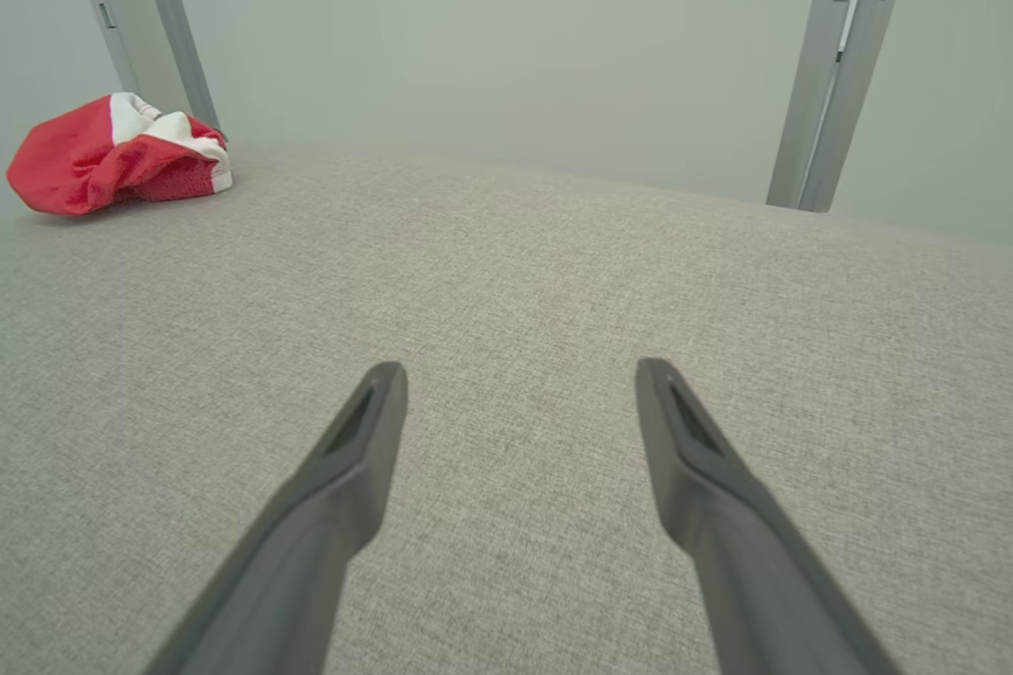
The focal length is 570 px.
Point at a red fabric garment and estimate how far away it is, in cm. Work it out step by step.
Position in the image: (111, 154)
Endpoints: (8, 167), (221, 135)
Apparent size = sqrt((221 - 8)^2 + (167 - 135)^2) = 215 px
True size: about 15.3 cm
Depth = focal length * true size / apparent size = 570 * 15.3 / 215 = 40.6 cm
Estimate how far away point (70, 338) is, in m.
0.305
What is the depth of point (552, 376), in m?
0.255
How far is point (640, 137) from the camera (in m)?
0.680
